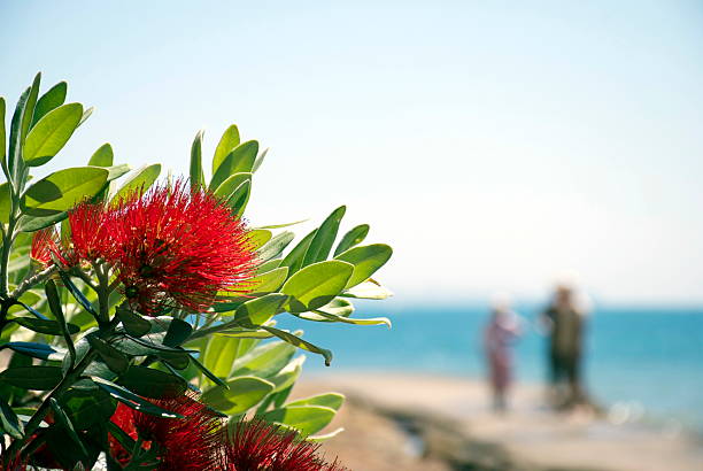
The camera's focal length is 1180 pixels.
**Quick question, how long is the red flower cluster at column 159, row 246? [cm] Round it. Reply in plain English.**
Around 13 cm long.

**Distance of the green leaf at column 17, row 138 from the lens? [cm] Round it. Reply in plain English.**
Its depth is about 72 cm.

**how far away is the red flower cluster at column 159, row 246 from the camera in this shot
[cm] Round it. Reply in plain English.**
Around 67 cm.

